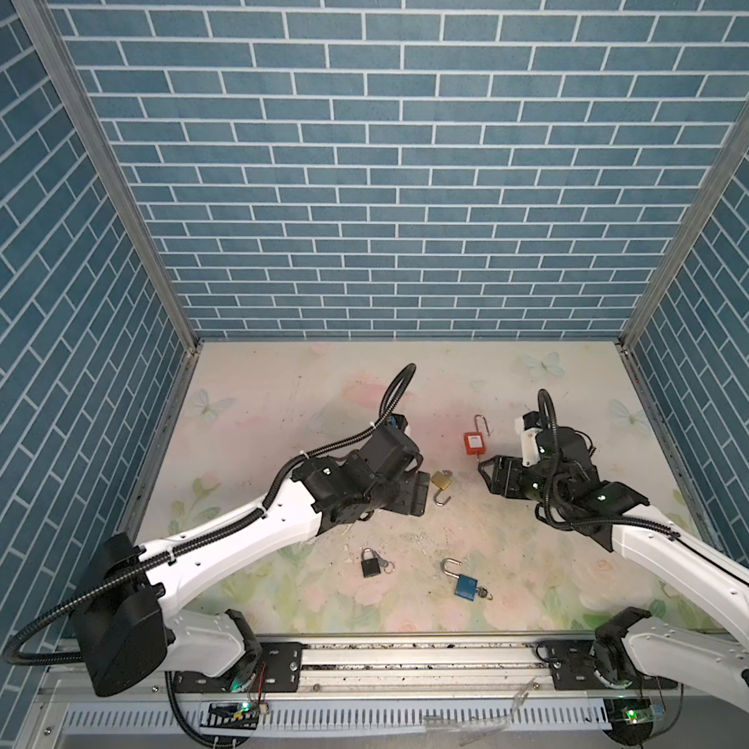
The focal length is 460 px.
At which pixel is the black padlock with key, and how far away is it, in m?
(372, 564), 0.855 m
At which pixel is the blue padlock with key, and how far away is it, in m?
(468, 587), 0.829 m
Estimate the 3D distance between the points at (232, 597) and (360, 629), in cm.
23.9
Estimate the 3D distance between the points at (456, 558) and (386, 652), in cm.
20.4
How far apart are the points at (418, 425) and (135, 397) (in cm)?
63.2
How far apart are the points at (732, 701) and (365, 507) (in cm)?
46.2
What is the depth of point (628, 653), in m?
0.642
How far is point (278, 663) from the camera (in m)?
0.750
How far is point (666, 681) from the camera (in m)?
0.736
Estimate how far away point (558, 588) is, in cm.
83.8
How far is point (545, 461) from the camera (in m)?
0.667
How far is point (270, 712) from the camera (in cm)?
71.5
